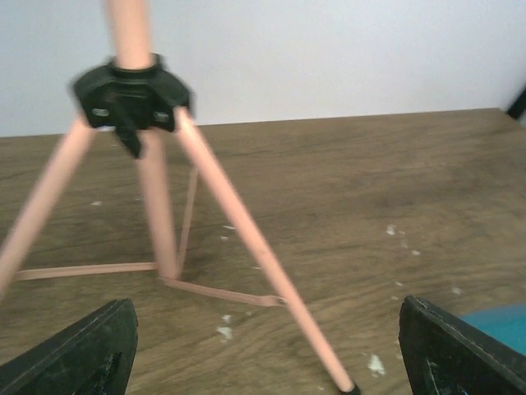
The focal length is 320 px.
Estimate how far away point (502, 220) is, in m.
0.516
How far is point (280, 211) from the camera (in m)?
0.470
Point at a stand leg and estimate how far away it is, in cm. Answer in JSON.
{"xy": [74, 146], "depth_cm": 17.7}
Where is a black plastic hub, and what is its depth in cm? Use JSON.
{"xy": [126, 100], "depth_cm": 16.4}
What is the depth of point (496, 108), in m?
0.785
